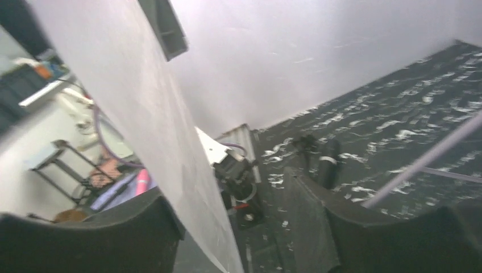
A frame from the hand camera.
State the lateral offset of the lilac stand leg at (470, 125) with respect to the gripper tips. 31.3cm right
Say the depth of the lilac stand leg at (470, 125). Approx. 32.8cm
